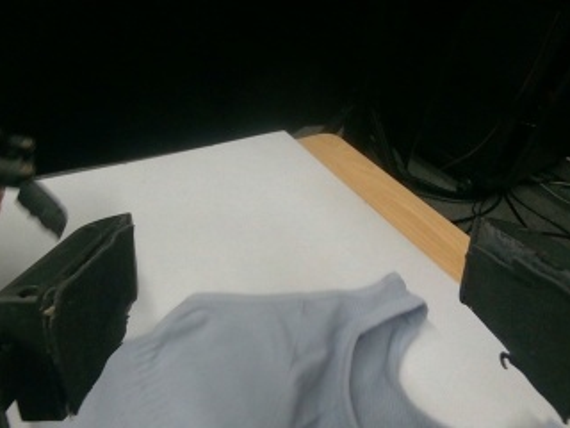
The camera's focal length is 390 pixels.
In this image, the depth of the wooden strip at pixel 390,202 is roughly 0.533m.
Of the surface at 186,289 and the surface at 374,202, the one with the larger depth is the surface at 374,202.
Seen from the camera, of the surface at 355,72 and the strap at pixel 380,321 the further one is the surface at 355,72.
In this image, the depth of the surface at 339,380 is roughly 0.277m.
